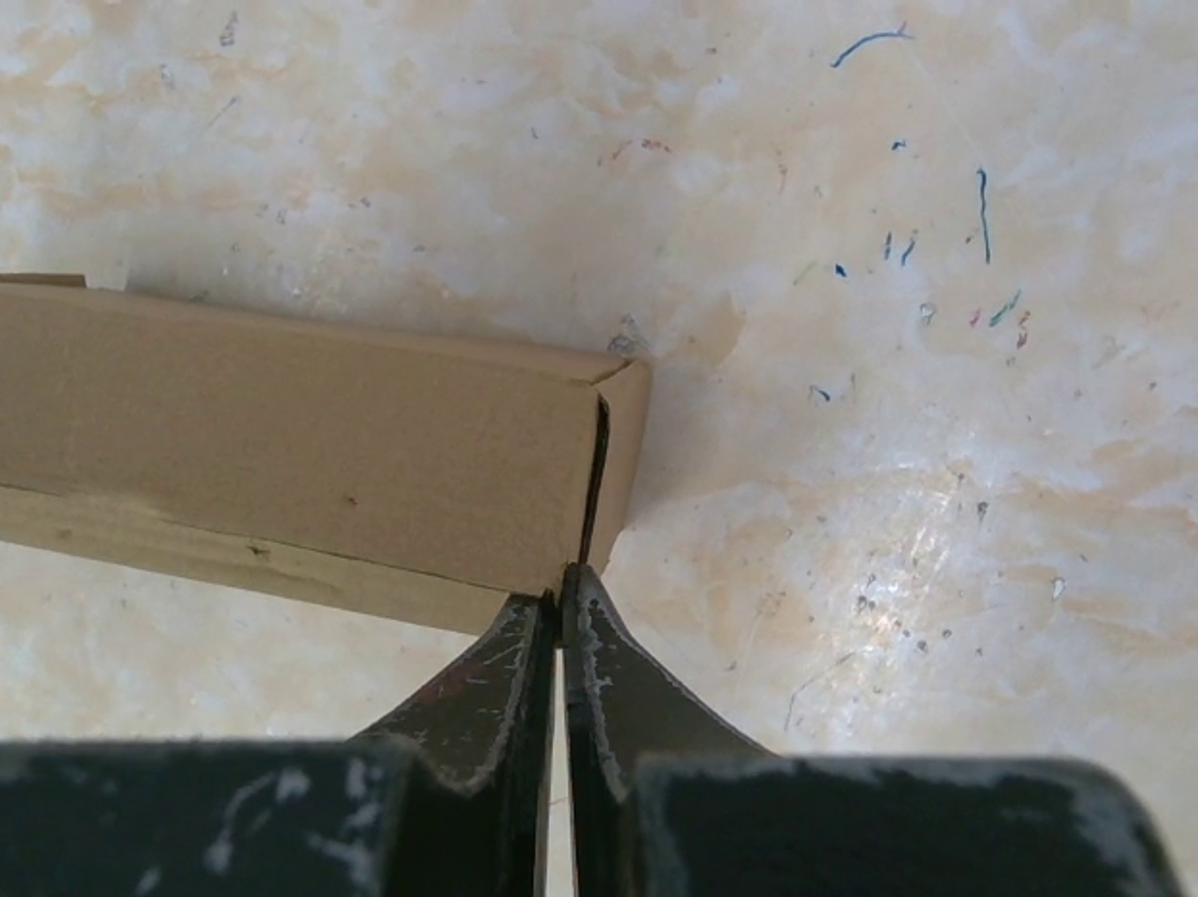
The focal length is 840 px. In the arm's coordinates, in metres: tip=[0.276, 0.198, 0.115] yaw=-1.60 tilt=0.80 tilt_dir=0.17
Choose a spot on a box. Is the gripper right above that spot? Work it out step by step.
Box: pixel (382, 472)
Where the gripper would land: (634, 507)
Error right in the picture ≈ -0.035 m
Error up in the picture ≈ 0.018 m
Picture right, in the arm's axes = (cos(yaw), sin(yaw)) = (cos(-1.60), sin(-1.60)) = (-0.029, -1.000)
Picture up, in the arm's axes = (-sin(yaw), cos(yaw)) = (1.000, -0.029)
Move = error right * picture right + error up * picture up = -0.035 * (-0.029, -1.000) + 0.018 * (1.000, -0.029) = (0.019, 0.034) m
Goal = tip + move = (0.276, 0.198) + (0.019, 0.034) = (0.295, 0.232) m
Length of the move = sqrt(0.019^2 + 0.034^2) = 0.039 m
Lined up (within 0.02 m)? 0.039 >= 0.02, so no
